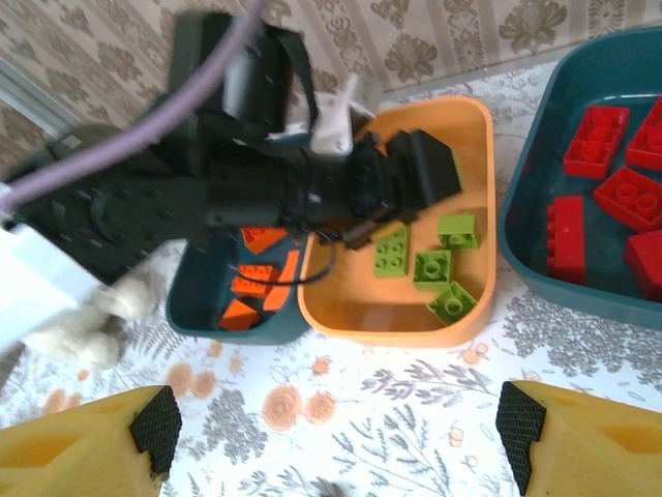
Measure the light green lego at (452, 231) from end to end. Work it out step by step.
Actual span ≈ 3.3 cm
Edges: (438, 231), (476, 231)
Apparent span = 476 - 438 = 38 px
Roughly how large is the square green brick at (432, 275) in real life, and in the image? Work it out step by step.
Actual span ≈ 3.5 cm
Edges: (432, 252), (432, 290)
Apparent span = 290 - 252 = 38 px
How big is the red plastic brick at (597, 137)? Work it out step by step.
Actual span ≈ 6.7 cm
Edges: (580, 176), (612, 106)
Apparent span = √((612 - 580)² + (176 - 106)²) = 77 px
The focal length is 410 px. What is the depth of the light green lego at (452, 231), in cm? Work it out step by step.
Distance from the camera = focal length × actual span / apparent span = 410 × 3.3 / 38 = 35.6 cm
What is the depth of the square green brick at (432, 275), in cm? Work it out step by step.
Distance from the camera = focal length × actual span / apparent span = 410 × 3.5 / 38 = 37.8 cm
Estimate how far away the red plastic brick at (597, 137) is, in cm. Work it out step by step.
Distance from the camera = focal length × actual span / apparent span = 410 × 6.7 / 77 = 35.7 cm
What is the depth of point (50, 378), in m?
0.56
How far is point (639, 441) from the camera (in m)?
0.07
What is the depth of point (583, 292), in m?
0.25
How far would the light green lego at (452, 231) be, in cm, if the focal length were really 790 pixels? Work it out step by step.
Distance from the camera = focal length × actual span / apparent span = 790 × 3.3 / 38 = 68.6 cm
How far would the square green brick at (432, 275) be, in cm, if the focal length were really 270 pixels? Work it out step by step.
Distance from the camera = focal length × actual span / apparent span = 270 × 3.5 / 38 = 24.9 cm
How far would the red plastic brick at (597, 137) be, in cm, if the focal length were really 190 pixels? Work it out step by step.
Distance from the camera = focal length × actual span / apparent span = 190 × 6.7 / 77 = 16.5 cm
